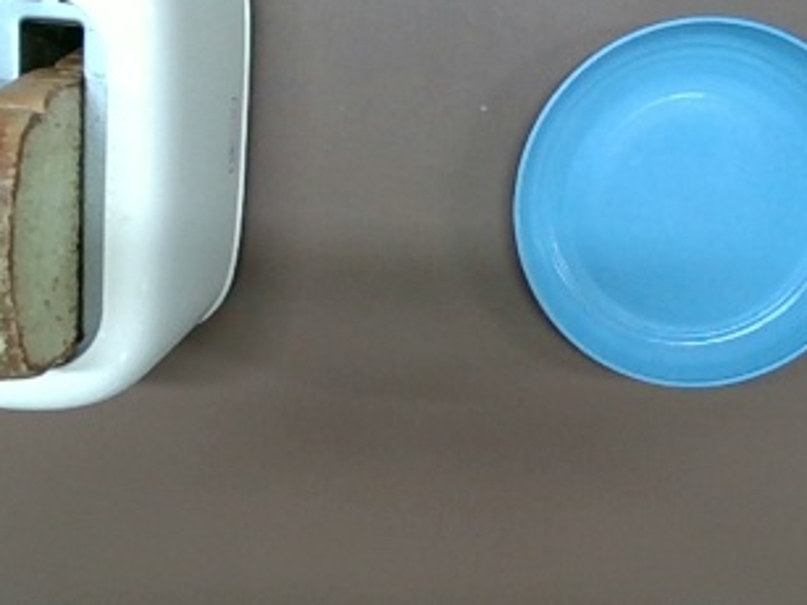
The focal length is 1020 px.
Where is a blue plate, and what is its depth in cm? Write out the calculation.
Pixel: (705, 177)
Edges: (701, 19), (701, 385)
Apparent size = 385 − 19 = 366 px
Physical size ≈ 19.8 cm
Depth = focal length × physical size ÷ apparent size = 1020 × 19.8 ÷ 366 = 55.2 cm
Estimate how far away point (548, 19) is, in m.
0.544
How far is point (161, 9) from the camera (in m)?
0.399
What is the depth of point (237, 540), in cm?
60.5
